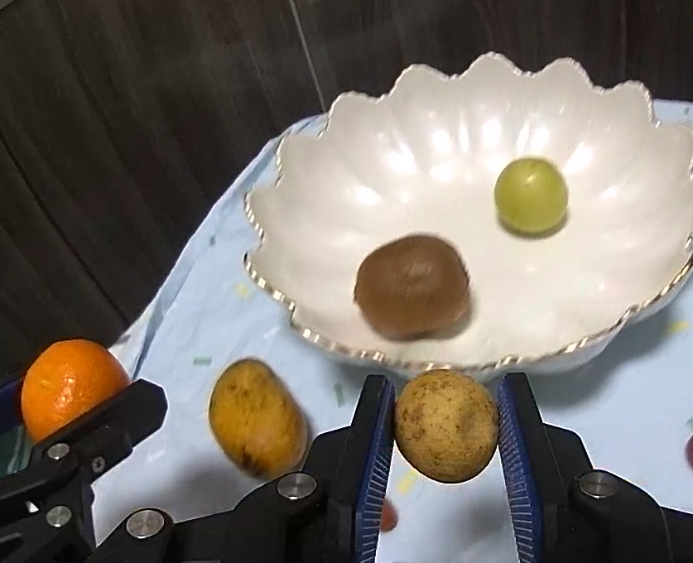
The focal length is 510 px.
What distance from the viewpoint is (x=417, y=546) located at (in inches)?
8.32

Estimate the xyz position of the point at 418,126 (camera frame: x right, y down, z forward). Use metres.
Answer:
(0.054, -0.122, 0.385)

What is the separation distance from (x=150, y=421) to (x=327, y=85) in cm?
50.2

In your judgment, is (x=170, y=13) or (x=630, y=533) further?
(x=170, y=13)

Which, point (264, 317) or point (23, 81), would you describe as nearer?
point (264, 317)

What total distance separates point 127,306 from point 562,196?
641mm

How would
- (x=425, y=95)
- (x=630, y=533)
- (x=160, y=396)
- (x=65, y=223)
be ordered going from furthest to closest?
(x=65, y=223) → (x=425, y=95) → (x=160, y=396) → (x=630, y=533)

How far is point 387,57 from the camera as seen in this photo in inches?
22.23

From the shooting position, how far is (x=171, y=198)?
24.68 inches

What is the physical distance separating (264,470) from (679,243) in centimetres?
24.1

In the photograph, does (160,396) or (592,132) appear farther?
(592,132)

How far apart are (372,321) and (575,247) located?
0.136 meters

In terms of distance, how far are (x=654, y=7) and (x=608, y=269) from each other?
1.554 ft

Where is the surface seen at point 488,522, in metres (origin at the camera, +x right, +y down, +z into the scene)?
(0.060, 0.111, 0.208)

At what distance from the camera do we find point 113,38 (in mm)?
479

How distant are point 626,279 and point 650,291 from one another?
41 mm

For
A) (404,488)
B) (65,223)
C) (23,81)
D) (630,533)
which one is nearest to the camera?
(630,533)

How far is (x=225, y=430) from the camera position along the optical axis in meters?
0.249

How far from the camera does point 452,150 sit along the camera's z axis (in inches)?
15.11

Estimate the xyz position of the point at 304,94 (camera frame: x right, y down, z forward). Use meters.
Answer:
(-0.055, -0.218, 0.577)

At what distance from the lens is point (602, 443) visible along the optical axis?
21.5 cm

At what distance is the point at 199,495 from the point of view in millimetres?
260

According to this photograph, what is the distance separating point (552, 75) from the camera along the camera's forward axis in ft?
1.121
